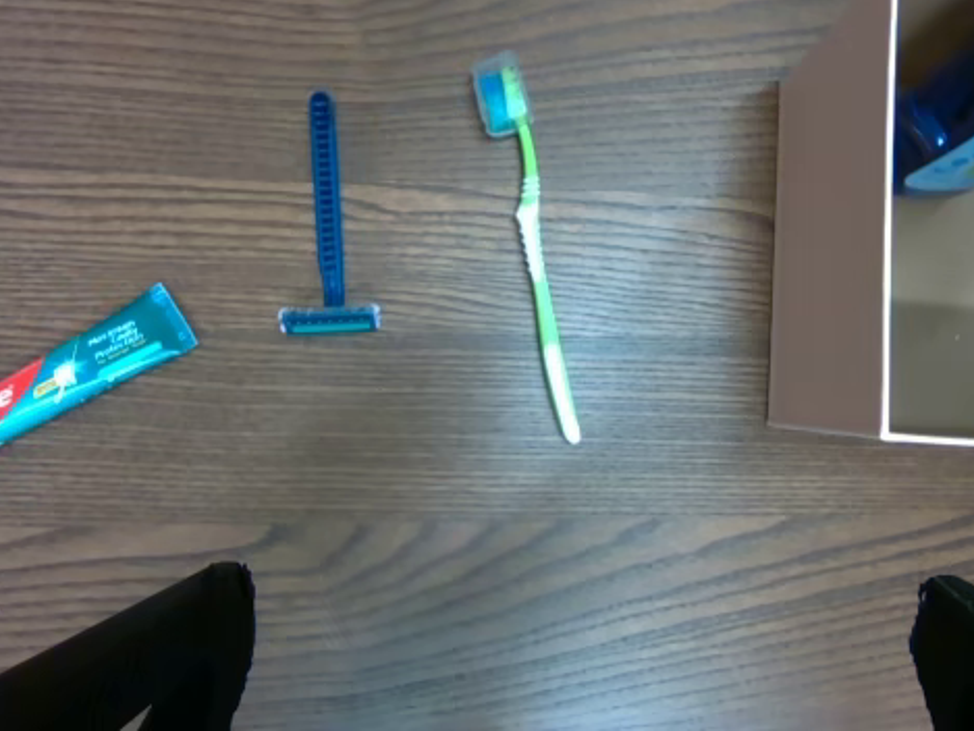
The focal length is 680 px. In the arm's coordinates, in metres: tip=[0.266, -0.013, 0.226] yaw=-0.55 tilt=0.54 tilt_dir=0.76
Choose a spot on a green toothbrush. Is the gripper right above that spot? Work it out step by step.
Green toothbrush: pixel (499, 90)
Spot straight below the gripper: (509, 460)
Gap right in the image: about -0.008 m
Gap up in the image: about 0.177 m
Image right, in the arm's axes = (cos(yaw), sin(yaw)) = (cos(-0.55), sin(-0.55)) = (0.853, -0.523)
Image up, in the arm's axes = (-sin(yaw), cos(yaw)) = (0.523, 0.853)
Move = gap right * image right + gap up * image up = -0.008 * (0.853, -0.523) + 0.177 * (0.523, 0.853) = (0.086, 0.155) m
Goal = tip + move = (0.266, -0.013) + (0.086, 0.155) = (0.352, 0.142) m
Distance to move = sqrt(0.086^2 + 0.155^2) = 0.177 m
Lined up (within 0.02 m)? 0.177 >= 0.02, so no
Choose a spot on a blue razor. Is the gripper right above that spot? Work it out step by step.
Blue razor: pixel (333, 318)
Spot straight below the gripper: (509, 460)
Gap right in the image: about -0.081 m
Gap up in the image: about 0.065 m
Image right, in the arm's axes = (cos(yaw), sin(yaw)) = (cos(-0.55), sin(-0.55)) = (0.853, -0.523)
Image up, in the arm's axes = (-sin(yaw), cos(yaw)) = (0.523, 0.853)
Move = gap right * image right + gap up * image up = -0.081 * (0.853, -0.523) + 0.065 * (0.523, 0.853) = (-0.035, 0.098) m
Goal = tip + move = (0.266, -0.013) + (-0.035, 0.098) = (0.231, 0.085) m
Distance to move = sqrt((-0.035)^2 + 0.098^2) = 0.104 m
Lined up (within 0.02 m)? 0.104 >= 0.02, so no
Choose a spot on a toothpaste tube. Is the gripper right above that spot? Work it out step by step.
Toothpaste tube: pixel (140, 337)
Spot straight below the gripper: (509, 460)
Gap right in the image: about -0.164 m
Gap up in the image: about 0.055 m
Image right, in the arm's axes = (cos(yaw), sin(yaw)) = (cos(-0.55), sin(-0.55)) = (0.853, -0.523)
Image up, in the arm's axes = (-sin(yaw), cos(yaw)) = (0.523, 0.853)
Move = gap right * image right + gap up * image up = -0.164 * (0.853, -0.523) + 0.055 * (0.523, 0.853) = (-0.111, 0.133) m
Goal = tip + move = (0.266, -0.013) + (-0.111, 0.133) = (0.155, 0.120) m
Distance to move = sqrt((-0.111)^2 + 0.133^2) = 0.173 m
Lined up (within 0.02 m)? 0.173 >= 0.02, so no
